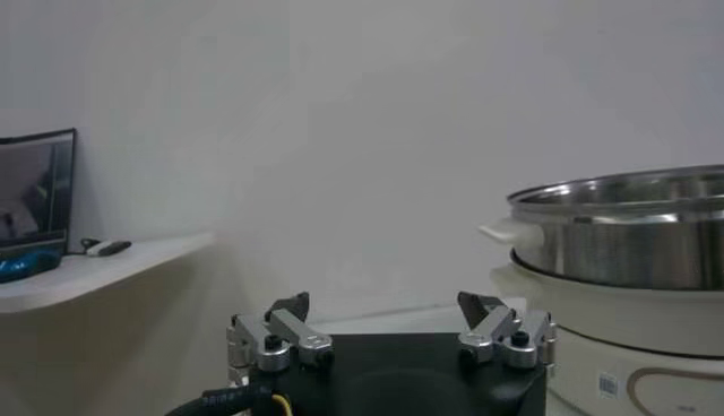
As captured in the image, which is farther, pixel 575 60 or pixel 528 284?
pixel 575 60

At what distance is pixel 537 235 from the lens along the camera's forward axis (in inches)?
15.03

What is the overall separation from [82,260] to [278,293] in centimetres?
32.8

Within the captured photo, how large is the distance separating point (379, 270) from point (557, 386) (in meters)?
0.383

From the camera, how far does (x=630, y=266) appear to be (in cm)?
31.9

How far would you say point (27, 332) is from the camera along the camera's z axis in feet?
2.531

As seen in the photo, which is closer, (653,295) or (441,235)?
(653,295)

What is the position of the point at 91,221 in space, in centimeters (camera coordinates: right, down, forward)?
(-54.1, 1.4, 73.7)

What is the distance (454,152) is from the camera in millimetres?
690

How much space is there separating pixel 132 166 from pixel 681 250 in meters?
0.831

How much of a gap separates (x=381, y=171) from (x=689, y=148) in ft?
1.833

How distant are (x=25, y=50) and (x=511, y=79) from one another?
0.913 meters

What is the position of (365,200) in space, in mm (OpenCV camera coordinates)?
(7, -25, 709)

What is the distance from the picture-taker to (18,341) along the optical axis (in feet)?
2.540

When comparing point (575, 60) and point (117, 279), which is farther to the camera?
point (575, 60)

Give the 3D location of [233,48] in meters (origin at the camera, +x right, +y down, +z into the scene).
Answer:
(-0.238, -0.307, 0.686)

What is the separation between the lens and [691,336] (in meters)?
0.304

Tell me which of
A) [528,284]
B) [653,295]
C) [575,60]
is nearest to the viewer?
[653,295]

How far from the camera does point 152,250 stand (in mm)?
584

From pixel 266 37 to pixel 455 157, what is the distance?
41.1 centimetres

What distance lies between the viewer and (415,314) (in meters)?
0.704

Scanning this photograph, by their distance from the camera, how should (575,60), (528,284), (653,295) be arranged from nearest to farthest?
(653,295), (528,284), (575,60)

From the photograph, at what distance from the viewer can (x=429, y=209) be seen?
70.6 cm
